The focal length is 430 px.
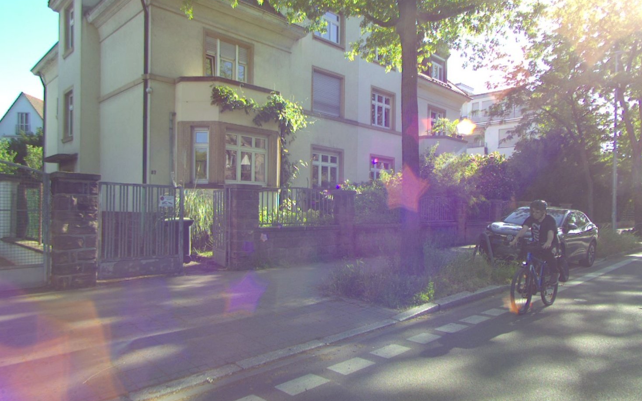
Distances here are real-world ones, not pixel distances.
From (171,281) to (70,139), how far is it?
11.7m

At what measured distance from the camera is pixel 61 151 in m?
16.9

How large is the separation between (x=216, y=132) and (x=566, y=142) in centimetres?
2348

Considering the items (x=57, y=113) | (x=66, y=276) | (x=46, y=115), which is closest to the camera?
(x=66, y=276)

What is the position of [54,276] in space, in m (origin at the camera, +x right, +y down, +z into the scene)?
(-4.29, 1.17, 6.70)

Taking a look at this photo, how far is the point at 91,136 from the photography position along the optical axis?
15.6 metres

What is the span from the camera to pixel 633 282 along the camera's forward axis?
9587 mm

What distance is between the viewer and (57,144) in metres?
17.2

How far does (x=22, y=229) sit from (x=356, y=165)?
45.4ft

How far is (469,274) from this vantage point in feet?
28.5

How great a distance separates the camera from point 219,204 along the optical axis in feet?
32.2

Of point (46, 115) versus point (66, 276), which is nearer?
point (66, 276)

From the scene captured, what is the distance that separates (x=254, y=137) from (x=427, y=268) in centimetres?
943

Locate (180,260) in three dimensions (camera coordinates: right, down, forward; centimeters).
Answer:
(-276, 114, 833)

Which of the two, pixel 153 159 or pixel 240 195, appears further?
pixel 153 159

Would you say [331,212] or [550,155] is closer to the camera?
[331,212]

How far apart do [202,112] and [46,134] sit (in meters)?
13.0

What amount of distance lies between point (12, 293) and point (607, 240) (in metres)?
17.4

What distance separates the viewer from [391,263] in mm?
8847

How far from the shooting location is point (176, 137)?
1338 cm

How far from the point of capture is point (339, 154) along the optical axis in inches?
764

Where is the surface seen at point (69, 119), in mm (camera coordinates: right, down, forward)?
(-10068, -3121, 16805)

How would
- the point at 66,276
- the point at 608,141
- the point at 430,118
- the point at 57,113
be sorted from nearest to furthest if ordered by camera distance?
1. the point at 66,276
2. the point at 57,113
3. the point at 430,118
4. the point at 608,141
